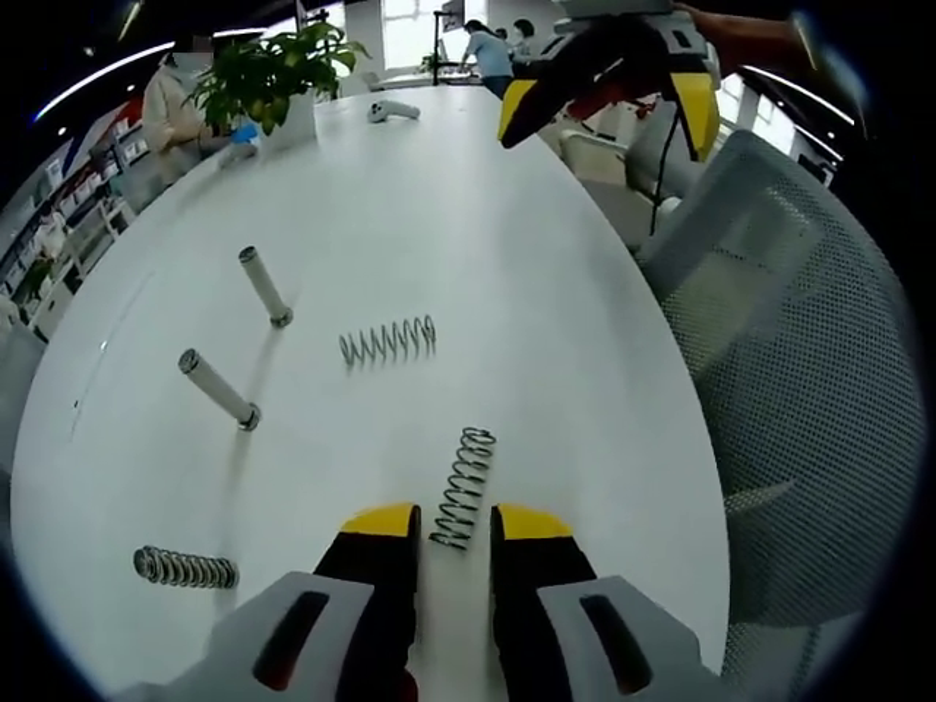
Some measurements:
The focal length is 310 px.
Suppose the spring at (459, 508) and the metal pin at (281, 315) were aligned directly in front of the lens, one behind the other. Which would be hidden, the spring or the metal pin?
the metal pin
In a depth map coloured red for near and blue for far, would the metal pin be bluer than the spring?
yes
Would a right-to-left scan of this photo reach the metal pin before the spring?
no
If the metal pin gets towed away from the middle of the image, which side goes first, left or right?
left
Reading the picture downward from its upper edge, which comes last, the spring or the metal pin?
the spring
